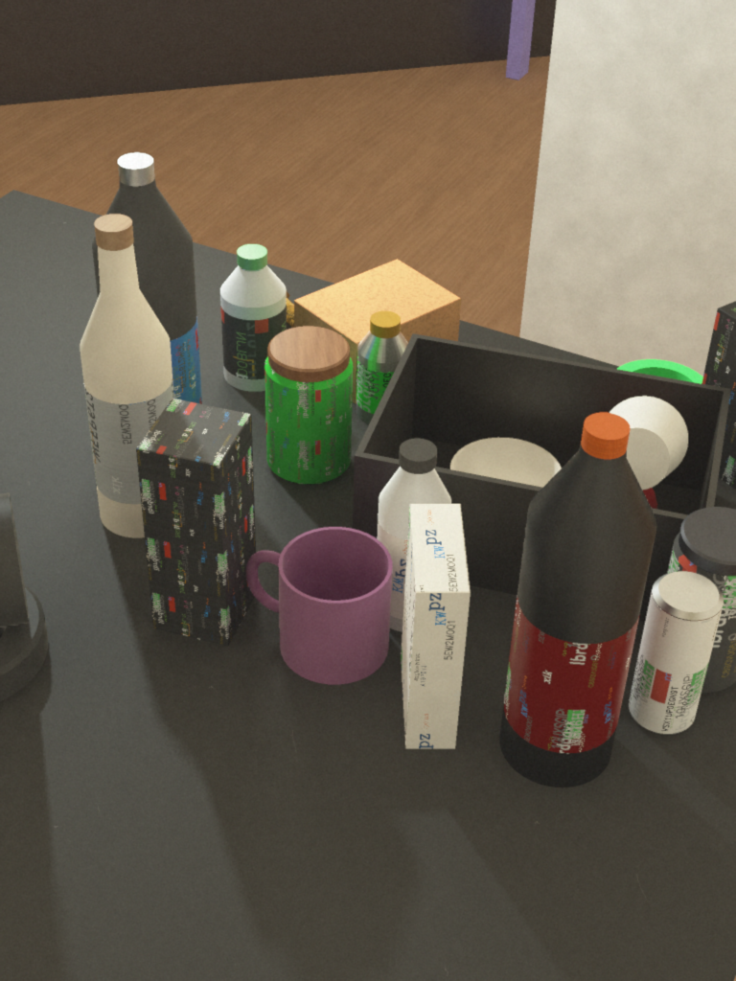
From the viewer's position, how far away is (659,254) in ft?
8.174

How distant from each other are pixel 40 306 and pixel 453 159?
2571 millimetres

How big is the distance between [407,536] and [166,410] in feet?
0.712

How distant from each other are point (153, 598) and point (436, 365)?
1.209 feet

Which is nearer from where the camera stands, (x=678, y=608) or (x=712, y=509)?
(x=678, y=608)

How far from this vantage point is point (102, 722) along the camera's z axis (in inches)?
44.38

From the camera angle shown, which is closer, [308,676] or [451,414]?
[308,676]

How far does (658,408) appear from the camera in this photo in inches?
48.59

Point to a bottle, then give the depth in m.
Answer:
[378, 361], 1.394 m

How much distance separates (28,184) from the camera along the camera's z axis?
12.515 ft

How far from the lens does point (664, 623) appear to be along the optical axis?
3.480 feet

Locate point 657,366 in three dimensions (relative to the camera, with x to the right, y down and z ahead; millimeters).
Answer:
(305, -130, 1498)

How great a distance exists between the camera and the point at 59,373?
4.929 feet

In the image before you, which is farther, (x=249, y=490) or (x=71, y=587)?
(x=71, y=587)

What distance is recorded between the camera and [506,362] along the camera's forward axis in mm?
1342

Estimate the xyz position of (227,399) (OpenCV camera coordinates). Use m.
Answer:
(-0.145, -0.094, 1.472)

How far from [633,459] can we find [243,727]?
1.286 ft

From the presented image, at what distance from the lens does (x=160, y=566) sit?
3.808 ft
